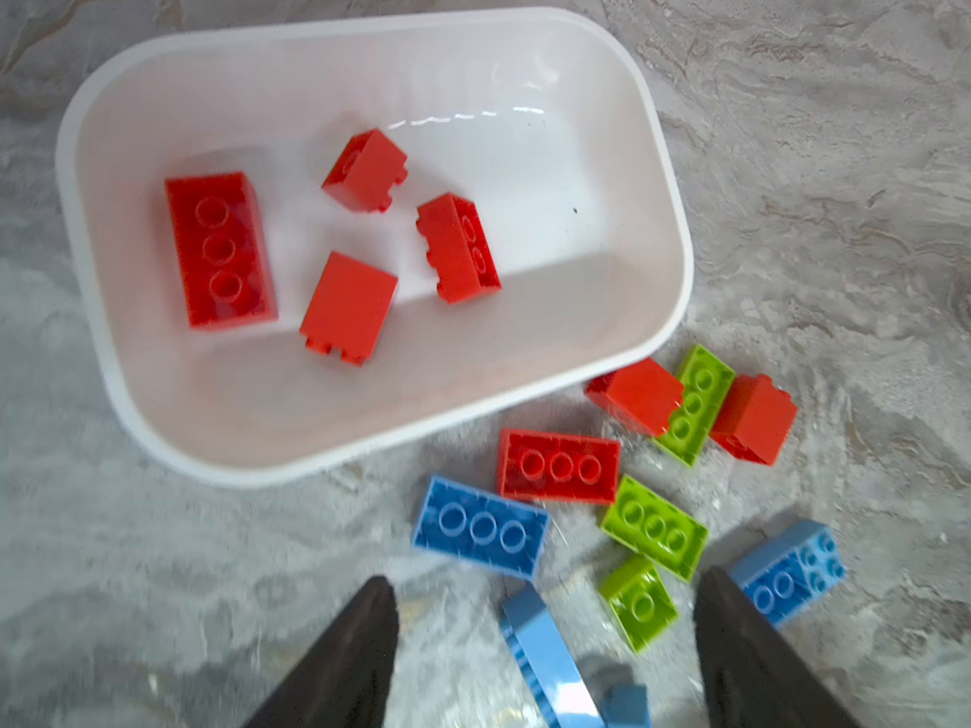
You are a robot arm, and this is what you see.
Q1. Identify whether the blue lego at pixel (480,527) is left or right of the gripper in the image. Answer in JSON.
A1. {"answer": "left"}

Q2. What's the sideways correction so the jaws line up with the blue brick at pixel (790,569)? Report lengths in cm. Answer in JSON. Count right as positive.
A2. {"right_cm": 15.6}

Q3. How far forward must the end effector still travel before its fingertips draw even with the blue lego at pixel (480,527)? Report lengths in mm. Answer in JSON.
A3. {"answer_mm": 115}

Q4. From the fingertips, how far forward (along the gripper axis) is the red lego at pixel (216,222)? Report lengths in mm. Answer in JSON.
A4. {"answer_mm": 153}

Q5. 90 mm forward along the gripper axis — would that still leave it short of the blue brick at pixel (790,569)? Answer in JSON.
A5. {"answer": true}

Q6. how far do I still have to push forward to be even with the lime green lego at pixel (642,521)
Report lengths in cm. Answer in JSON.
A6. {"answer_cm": 14.0}

